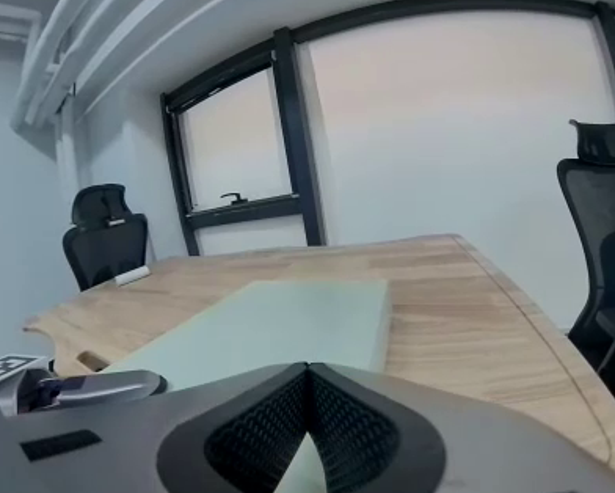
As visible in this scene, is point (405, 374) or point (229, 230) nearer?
point (405, 374)

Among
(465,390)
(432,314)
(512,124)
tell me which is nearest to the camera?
(465,390)

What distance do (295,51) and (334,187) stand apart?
74.7 centimetres

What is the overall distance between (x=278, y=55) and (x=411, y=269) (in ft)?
3.851

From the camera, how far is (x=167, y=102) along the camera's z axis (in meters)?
1.340

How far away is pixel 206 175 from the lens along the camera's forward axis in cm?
141.9

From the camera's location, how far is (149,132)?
1279mm

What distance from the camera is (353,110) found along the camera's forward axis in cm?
102.2

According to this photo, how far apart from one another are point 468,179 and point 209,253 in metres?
1.564

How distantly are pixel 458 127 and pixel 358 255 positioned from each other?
2.546ft

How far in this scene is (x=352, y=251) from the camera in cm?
72.6

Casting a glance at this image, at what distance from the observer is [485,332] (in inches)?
10.04

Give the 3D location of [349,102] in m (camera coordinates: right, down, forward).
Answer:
(0.194, -0.685, 1.019)

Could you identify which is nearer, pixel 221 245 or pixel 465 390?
pixel 465 390

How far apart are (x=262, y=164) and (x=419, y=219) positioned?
86.6cm

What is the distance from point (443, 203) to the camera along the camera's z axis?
984mm

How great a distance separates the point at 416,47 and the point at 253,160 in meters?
1.005

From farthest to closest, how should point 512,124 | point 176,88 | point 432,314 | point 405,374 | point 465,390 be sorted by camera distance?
point 176,88
point 512,124
point 432,314
point 405,374
point 465,390

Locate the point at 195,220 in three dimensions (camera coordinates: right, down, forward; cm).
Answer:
(-74.8, -17.2, 150.2)

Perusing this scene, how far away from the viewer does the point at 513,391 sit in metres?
0.161

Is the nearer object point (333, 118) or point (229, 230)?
point (333, 118)

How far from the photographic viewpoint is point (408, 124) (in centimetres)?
95.1

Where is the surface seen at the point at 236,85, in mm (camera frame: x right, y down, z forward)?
(-412, -913, 1175)
